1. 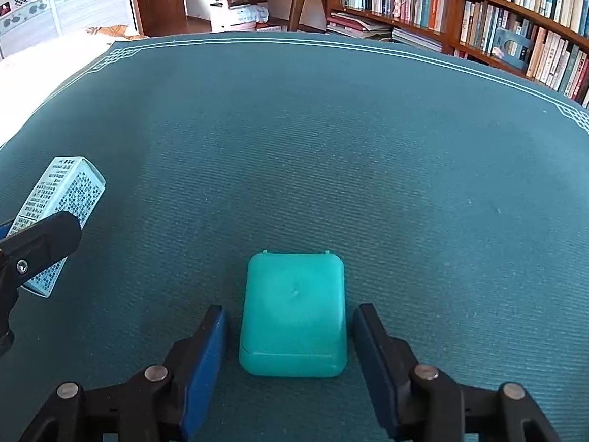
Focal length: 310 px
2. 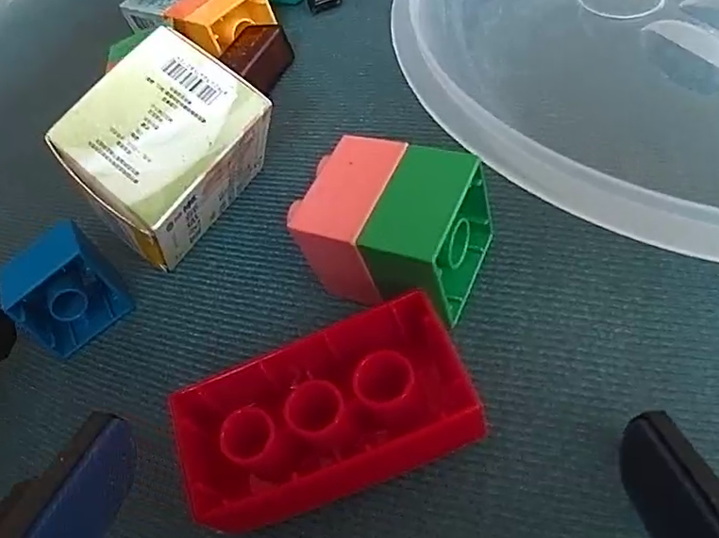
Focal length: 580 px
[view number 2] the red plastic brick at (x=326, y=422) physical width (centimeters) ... 3.5
